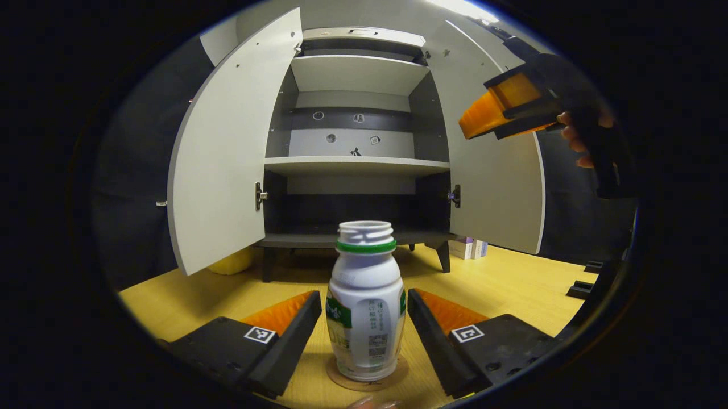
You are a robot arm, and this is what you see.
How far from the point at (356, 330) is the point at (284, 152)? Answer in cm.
62.4 cm
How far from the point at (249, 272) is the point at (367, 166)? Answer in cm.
49.0 cm
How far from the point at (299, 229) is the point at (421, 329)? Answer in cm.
48.2 cm
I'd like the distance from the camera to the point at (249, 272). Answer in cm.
44.0 cm
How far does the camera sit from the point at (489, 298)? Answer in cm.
28.9 cm
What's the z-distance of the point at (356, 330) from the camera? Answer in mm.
100 mm
